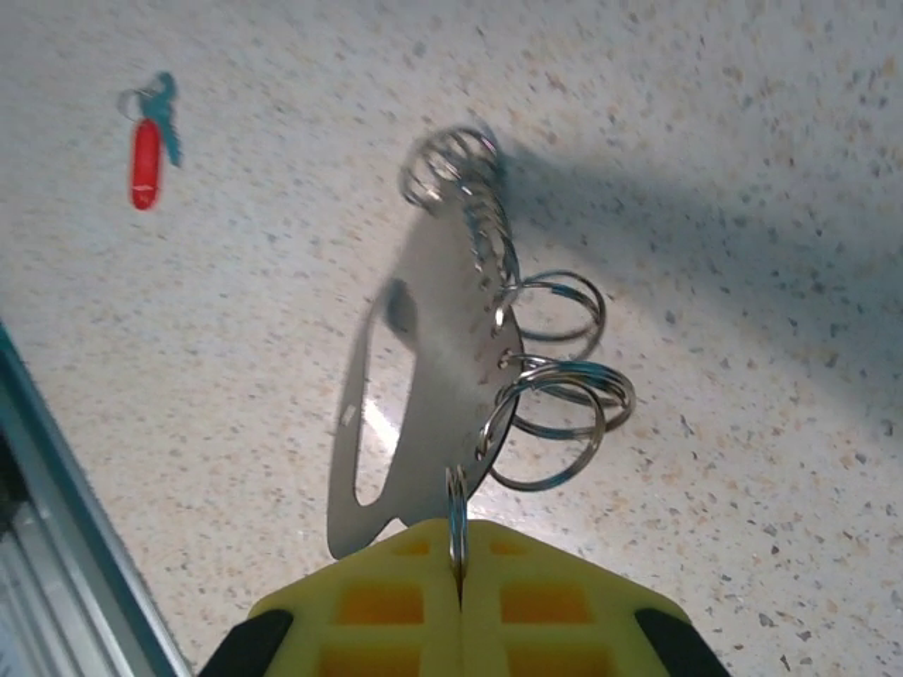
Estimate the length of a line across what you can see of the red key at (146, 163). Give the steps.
Real size: about 5.0 cm
Edges: (144, 209), (148, 119)
Apparent size = sqrt((148 - 144)^2 + (209 - 119)^2) = 90 px
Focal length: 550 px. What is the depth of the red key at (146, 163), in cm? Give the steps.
Depth = focal length * real size / apparent size = 550 * 5.0 / 90 = 30.6 cm
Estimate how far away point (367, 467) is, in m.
0.227
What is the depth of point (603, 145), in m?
0.186
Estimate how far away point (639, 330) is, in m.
0.179
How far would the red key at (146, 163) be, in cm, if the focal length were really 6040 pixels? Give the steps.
Depth = focal length * real size / apparent size = 6040 * 5.0 / 90 = 335.6 cm
